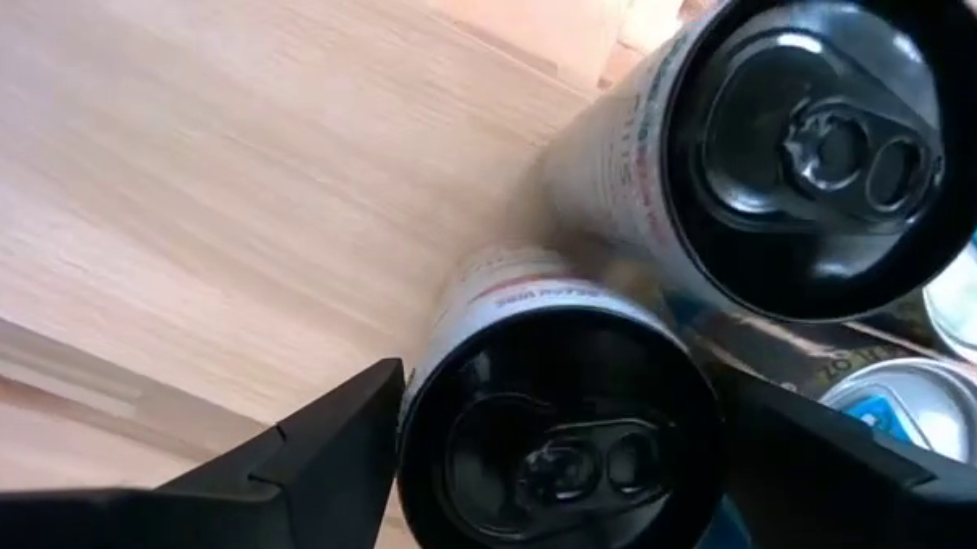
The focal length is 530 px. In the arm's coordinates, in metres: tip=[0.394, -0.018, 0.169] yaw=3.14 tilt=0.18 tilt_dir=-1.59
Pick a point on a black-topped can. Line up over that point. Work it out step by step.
Black-topped can: at (545, 460)
Where the gripper would land: (565, 379)
Error right in the picture ~ -0.005 m
Error up in the picture ~ -0.006 m
Picture right, in the arm's axes = (cos(yaw), sin(yaw)) = (cos(3.14), sin(3.14)) = (-1.000, 0.002)
Picture up, in the arm's axes = (-sin(yaw), cos(yaw)) = (-0.002, -1.000)
Move = error right * picture right + error up * picture up = -0.005 * (-1.000, 0.002) + (-0.006) * (-0.002, -1.000) = (0.005, 0.006) m
New position = tip + move = (0.394, -0.018) + (0.005, 0.006) = (0.399, -0.012) m
Length of the move = sqrt(0.005**2 + 0.006**2) = 0.008 m
Lined up already (within 0.02 m)? 0.008 < 0.02, so yes
